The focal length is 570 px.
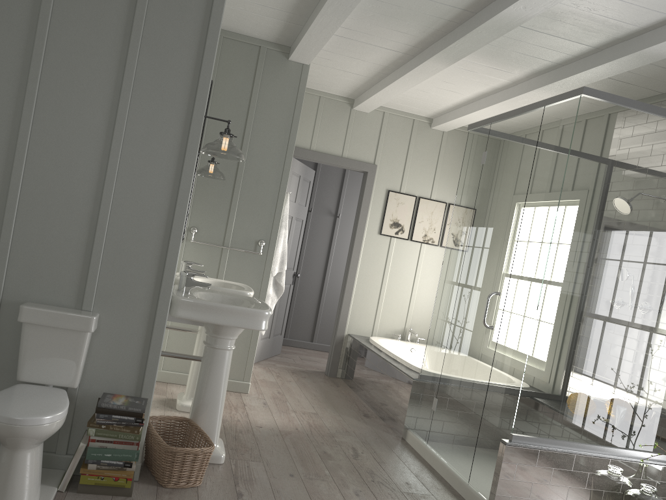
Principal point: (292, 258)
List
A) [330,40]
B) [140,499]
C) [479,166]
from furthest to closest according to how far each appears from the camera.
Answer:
[330,40]
[479,166]
[140,499]

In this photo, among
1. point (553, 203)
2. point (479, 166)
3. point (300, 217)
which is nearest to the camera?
point (553, 203)

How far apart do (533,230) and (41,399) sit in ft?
8.63

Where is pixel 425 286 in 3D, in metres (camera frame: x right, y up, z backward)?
(1.39, -0.29, -6.00)

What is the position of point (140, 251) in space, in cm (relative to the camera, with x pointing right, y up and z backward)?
(-72, 4, -273)

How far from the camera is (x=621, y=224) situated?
3.10 m

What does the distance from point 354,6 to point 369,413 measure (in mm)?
3104

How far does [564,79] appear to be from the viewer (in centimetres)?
384

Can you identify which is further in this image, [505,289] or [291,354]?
[291,354]

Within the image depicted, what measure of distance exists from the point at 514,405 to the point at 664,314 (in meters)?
1.00

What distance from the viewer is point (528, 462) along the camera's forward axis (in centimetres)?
304

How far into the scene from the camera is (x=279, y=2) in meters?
3.72

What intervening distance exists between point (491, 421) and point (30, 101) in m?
2.90

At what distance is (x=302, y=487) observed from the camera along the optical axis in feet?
10.1

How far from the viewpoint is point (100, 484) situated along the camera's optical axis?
2.57 m

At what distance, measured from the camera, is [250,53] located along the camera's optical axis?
4.50 metres

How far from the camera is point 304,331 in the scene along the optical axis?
714cm

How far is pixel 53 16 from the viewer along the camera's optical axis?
259cm

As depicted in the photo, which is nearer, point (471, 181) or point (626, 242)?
point (626, 242)

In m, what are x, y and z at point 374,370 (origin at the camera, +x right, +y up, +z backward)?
(0.71, -0.97, -5.01)

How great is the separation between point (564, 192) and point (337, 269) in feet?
14.0

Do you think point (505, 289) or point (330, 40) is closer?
point (505, 289)

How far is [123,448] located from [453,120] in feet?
13.9
